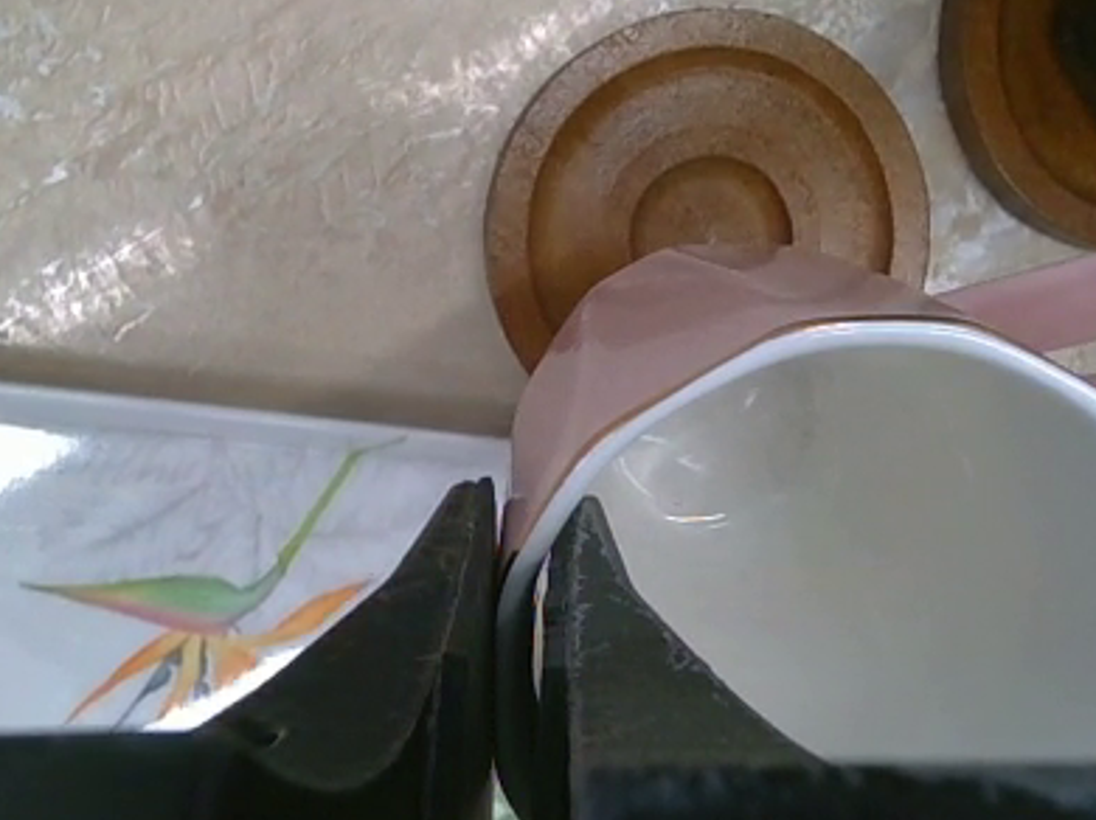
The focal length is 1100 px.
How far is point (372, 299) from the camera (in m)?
0.259
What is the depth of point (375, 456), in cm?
25.9
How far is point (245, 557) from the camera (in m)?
0.257
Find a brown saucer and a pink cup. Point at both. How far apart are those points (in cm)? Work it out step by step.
Brown saucer: at (703, 124), depth ≈ 25.9 cm
Pink cup: at (923, 537), depth ≈ 16.3 cm
Offset across the image ≈ 8.3 cm
Depth offset = 25.9 − 16.3 = 9.6 cm
Distance = √(offset across the image² + depth offset²) = √(8.3² + 9.6²) = 12.7 cm
